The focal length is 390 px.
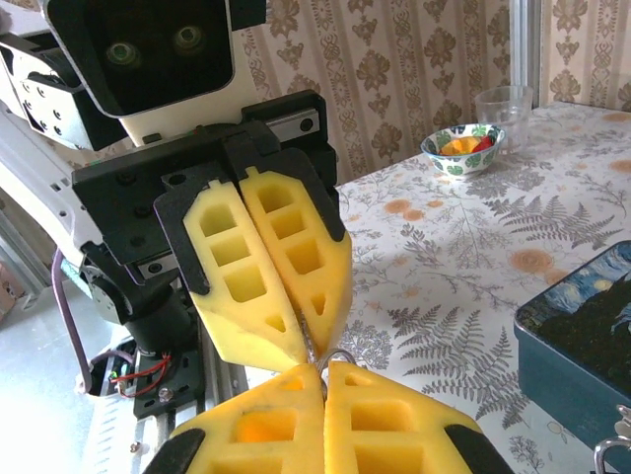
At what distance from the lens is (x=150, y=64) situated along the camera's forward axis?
11.5 cm

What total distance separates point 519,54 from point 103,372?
35.26 inches

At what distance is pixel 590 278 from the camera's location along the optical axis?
10.73 inches

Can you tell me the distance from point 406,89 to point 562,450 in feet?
2.163

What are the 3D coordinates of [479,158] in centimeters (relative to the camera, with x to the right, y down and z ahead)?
(23.2, -11.1, 54.8)

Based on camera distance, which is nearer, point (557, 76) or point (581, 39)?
point (581, 39)

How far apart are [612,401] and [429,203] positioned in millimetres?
381

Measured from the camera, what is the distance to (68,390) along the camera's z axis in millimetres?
434

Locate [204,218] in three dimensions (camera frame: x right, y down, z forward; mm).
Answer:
(-39, -6, 132)

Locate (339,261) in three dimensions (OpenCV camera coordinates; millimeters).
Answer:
(7, 8, 127)

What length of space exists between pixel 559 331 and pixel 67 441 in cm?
44.1

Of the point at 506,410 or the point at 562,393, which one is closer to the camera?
the point at 562,393

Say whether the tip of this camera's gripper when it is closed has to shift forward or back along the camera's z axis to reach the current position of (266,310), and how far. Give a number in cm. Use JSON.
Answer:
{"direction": "forward", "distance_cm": 2.3}

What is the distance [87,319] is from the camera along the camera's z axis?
21.68 inches

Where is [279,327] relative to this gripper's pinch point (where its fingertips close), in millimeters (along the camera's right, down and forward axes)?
(-13, -8, 23)

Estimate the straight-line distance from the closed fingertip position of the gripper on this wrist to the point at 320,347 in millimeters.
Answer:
21

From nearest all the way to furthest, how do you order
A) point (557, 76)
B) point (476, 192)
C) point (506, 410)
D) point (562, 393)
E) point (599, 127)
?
1. point (562, 393)
2. point (506, 410)
3. point (476, 192)
4. point (599, 127)
5. point (557, 76)

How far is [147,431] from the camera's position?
34.5cm

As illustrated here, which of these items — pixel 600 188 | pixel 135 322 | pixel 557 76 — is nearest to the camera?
pixel 135 322

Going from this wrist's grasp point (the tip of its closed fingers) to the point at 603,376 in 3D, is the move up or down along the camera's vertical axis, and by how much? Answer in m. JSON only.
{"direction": "down", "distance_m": 0.043}

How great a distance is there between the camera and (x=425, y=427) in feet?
0.207

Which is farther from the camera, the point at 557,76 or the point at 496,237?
the point at 557,76

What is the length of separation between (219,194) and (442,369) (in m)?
0.274

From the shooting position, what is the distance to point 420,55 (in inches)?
28.87

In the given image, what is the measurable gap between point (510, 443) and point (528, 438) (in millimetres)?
13

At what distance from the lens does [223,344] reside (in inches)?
4.87

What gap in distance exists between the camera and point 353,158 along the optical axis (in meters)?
0.779
